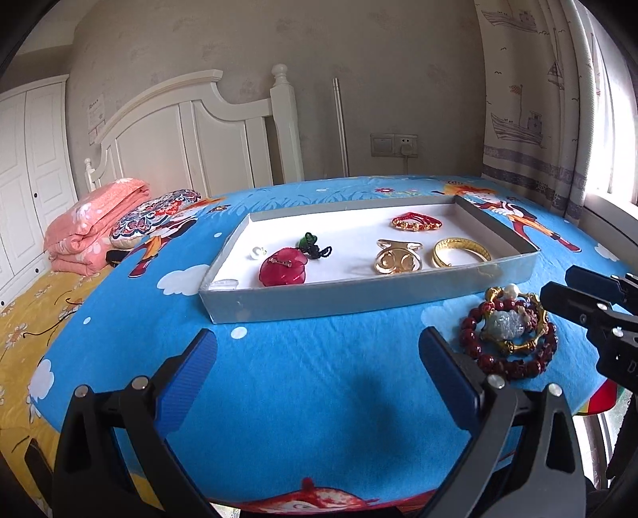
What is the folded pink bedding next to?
The patterned pillow
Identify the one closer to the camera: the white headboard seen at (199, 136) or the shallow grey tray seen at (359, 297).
The shallow grey tray is closer.
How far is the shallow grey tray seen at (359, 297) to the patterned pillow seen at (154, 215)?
~725 millimeters
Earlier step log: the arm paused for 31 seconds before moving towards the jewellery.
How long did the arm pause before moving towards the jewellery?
31 seconds
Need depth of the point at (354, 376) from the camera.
It's 132 millimeters away.
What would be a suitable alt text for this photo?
A shallow tray of jewellery and a pile of beaded bracelets sit on a bright blue patterned cloth in a bedroom.
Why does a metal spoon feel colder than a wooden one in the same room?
Metal conducts heat away from your hand faster than wood does.
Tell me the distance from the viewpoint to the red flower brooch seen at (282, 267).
The camera is 200 millimeters from the red flower brooch seen at (282, 267).
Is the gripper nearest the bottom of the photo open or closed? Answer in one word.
Open
